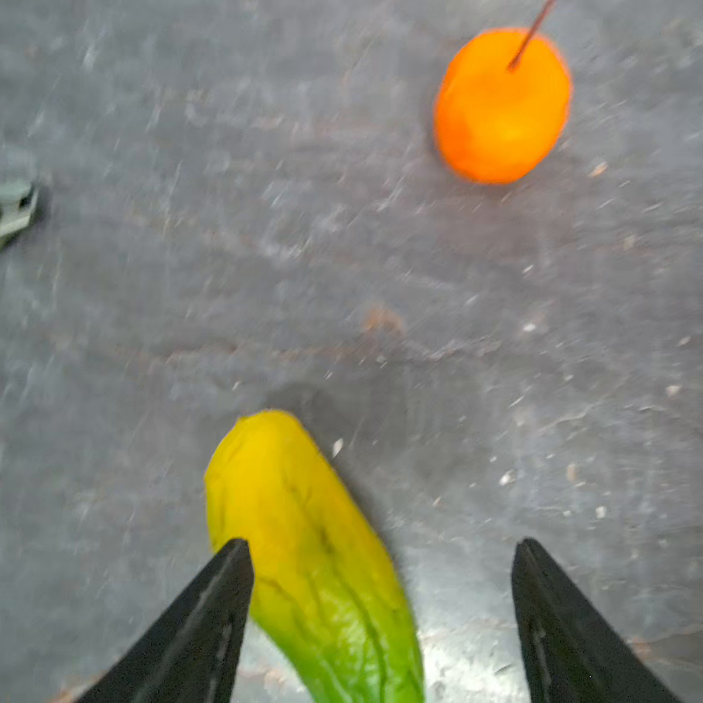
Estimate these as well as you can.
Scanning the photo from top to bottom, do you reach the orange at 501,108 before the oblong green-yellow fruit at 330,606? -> Yes.
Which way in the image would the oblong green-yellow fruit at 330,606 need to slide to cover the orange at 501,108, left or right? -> Right.
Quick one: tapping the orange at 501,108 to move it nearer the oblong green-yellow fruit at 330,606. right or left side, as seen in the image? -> Right.
